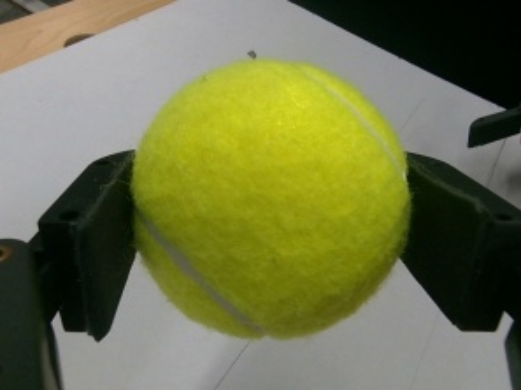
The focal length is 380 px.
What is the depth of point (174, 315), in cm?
22.3
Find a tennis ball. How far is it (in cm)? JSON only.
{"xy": [269, 188], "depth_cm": 7.8}
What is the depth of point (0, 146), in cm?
27.9
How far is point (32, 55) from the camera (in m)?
0.383
